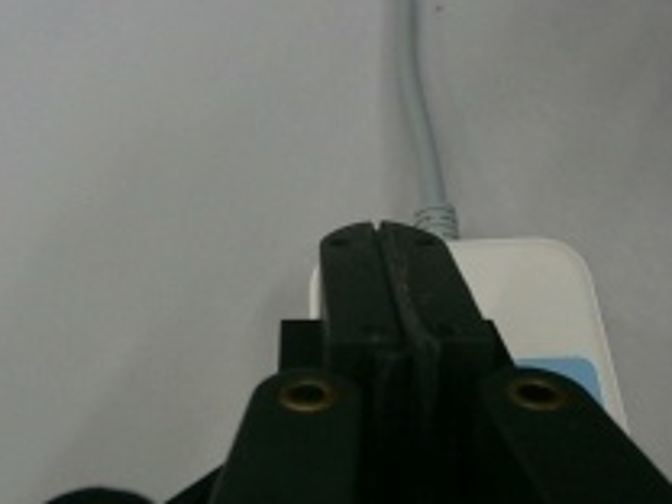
Query: How far does the spot at pixel (63,263) lie from the point of view of this shot?
1. 37.6 inches
2. 8.6 inches
3. 78.9 inches
4. 18.0 inches
Result: 2. 8.6 inches
Query: the spot at pixel (521,476) or the spot at pixel (360,140) nearer to camera
1. the spot at pixel (521,476)
2. the spot at pixel (360,140)
Result: 1. the spot at pixel (521,476)
Query: Tell me how far into the scene the spot at pixel (638,121) sits, measured from the camera.
1. 16.7 inches
2. 9.3 inches
3. 30.0 inches
Result: 2. 9.3 inches
